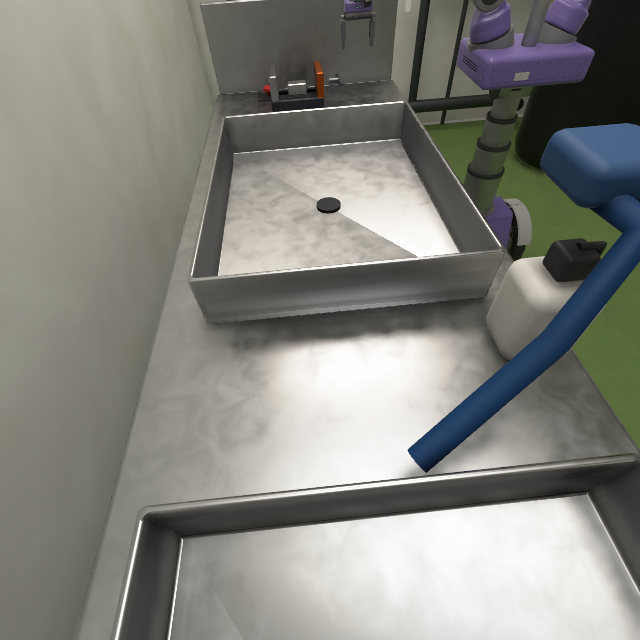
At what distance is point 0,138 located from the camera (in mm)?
838

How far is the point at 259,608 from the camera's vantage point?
0.47 metres

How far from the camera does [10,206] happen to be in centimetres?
84.7

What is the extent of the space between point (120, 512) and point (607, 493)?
0.70 meters

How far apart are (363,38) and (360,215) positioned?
110.5 centimetres

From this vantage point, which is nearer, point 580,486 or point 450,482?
point 450,482

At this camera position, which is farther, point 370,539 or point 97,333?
point 97,333

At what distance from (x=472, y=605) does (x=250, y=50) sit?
1967mm

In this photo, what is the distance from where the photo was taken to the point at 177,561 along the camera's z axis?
1.644 ft

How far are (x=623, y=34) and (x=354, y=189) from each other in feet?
7.22

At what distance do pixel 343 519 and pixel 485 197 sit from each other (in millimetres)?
1668

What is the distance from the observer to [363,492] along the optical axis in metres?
0.44

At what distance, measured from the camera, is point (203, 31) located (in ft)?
9.07

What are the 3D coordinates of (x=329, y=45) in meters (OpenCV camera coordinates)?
(0.042, -1.204, 1.601)

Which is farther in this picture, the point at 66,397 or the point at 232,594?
the point at 66,397

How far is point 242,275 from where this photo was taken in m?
0.69

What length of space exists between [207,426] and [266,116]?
1.04 meters

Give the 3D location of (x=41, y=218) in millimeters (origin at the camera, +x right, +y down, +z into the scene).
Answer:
(-720, -262, 944)

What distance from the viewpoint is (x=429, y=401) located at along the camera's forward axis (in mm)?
649

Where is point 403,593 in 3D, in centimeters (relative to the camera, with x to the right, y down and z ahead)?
(10.7, 35.1, 46.8)

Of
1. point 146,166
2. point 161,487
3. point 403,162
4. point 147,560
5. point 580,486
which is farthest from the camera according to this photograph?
point 146,166

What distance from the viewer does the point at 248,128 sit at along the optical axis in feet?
4.05

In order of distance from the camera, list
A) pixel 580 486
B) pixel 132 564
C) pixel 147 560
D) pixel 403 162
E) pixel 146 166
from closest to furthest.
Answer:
pixel 132 564, pixel 147 560, pixel 580 486, pixel 403 162, pixel 146 166
